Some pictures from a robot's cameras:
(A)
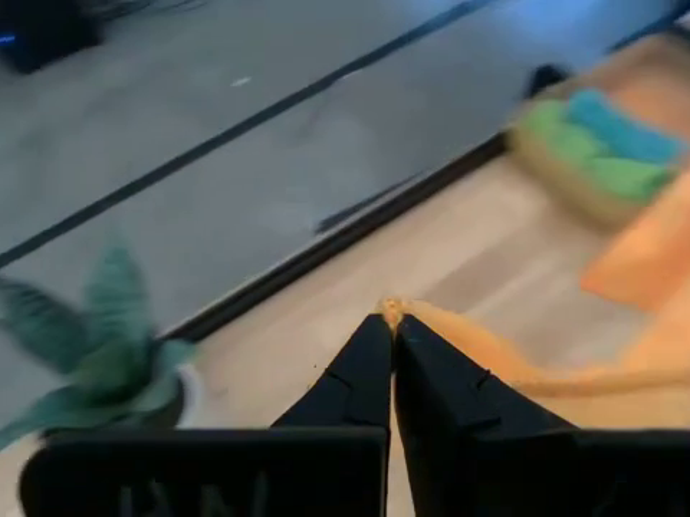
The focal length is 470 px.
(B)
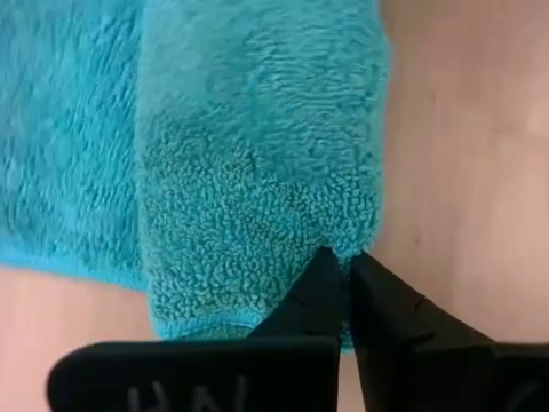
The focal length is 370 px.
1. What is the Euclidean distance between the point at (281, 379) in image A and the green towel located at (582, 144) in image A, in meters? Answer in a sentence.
That's roughly 0.438 m.
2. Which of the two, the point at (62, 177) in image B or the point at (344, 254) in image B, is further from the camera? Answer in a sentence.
The point at (62, 177) in image B is farther.
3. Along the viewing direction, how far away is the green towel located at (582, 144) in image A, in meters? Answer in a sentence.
I'd estimate 0.545 m.
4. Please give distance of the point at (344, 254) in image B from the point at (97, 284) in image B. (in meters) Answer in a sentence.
They're about 0.081 m apart.
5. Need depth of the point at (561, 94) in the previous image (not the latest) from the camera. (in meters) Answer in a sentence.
I'd say 0.593 m.
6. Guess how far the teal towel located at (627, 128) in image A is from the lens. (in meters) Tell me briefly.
Depth: 0.562 m.
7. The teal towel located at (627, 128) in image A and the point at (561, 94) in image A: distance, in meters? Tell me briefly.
Somewhere around 0.090 m.
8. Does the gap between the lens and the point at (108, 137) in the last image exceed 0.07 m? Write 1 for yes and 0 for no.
1
